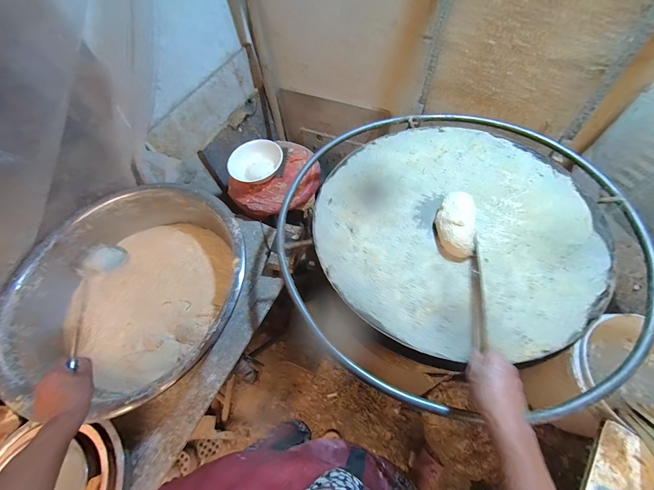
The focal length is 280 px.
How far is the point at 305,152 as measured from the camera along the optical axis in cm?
99.9

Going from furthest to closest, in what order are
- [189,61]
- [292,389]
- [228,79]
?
[292,389] > [228,79] > [189,61]

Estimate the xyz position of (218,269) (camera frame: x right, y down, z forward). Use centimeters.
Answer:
(-31.6, 7.3, 81.7)

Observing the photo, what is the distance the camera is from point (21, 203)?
29.13 inches

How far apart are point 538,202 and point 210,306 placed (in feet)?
2.813

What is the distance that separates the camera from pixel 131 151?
804 mm

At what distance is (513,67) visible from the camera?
806 millimetres

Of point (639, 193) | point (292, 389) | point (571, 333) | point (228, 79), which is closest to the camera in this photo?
point (571, 333)

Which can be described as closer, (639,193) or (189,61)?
(639,193)

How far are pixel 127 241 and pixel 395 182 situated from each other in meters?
0.842

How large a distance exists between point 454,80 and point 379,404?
1.280 meters

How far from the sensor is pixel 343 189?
2.388 ft

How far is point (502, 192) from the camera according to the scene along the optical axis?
67.2 cm

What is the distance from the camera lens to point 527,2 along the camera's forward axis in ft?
2.267

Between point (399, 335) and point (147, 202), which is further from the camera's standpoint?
point (147, 202)

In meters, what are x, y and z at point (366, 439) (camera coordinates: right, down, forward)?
(0.165, 0.804, 1.147)

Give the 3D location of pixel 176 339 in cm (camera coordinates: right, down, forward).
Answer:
(-40.2, 25.4, 74.7)

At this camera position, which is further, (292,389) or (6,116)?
(292,389)

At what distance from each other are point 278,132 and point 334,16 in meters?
0.513

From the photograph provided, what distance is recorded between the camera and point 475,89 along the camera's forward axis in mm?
889

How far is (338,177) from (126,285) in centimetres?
68.9

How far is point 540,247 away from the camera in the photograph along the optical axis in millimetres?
590

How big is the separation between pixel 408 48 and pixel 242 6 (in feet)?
1.959
